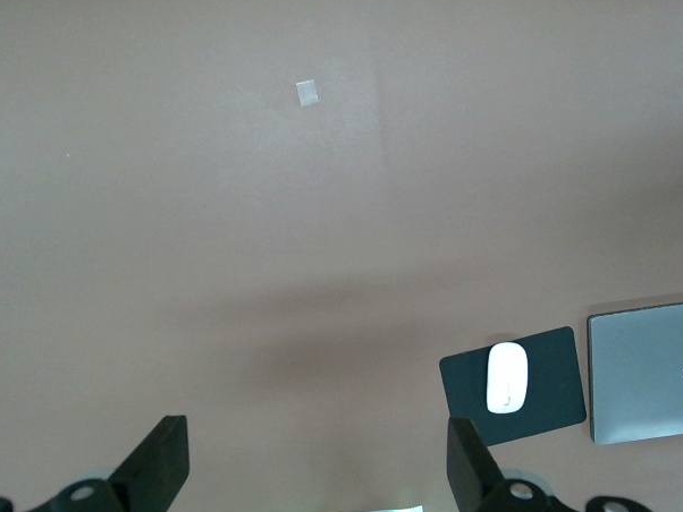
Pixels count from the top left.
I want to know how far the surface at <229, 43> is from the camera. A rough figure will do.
~57 centimetres.
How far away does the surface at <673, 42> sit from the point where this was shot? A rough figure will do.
~58 centimetres.
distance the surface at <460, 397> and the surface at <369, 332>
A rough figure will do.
~17 centimetres.
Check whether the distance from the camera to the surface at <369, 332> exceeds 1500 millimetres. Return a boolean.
False
